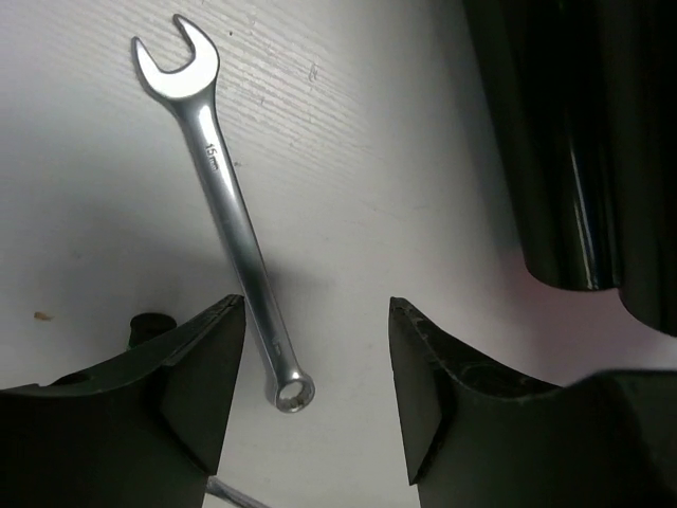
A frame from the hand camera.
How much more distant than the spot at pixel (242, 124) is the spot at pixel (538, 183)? The gap is 2.8 cm.
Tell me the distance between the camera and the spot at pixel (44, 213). 15.8 cm from the camera.
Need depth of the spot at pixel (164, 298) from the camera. Estimated at 18.4 cm.
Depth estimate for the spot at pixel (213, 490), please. Looks like 22.3 cm.
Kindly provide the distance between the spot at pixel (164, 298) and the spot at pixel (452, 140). It's about 16.2 cm.
